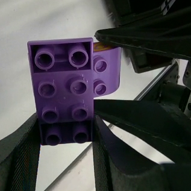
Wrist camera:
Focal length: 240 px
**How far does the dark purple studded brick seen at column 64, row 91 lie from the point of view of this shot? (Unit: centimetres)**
12.1

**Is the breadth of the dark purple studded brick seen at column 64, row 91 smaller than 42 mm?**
Yes

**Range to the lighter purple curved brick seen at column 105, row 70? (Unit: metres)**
0.144

